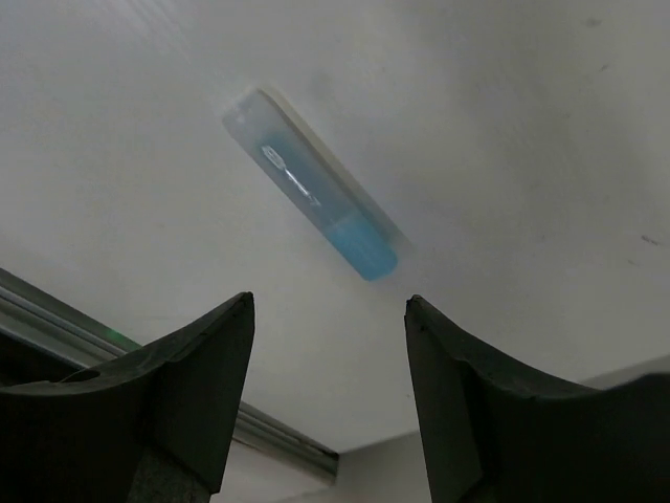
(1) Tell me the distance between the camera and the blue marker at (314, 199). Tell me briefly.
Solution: About 20.1 centimeters.
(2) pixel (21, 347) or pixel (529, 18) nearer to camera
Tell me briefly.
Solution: Closer: pixel (529, 18)
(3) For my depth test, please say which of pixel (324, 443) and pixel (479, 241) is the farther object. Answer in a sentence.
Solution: The more distant is pixel (324, 443).
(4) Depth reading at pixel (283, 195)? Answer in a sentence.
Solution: It's 21.7 centimeters away.
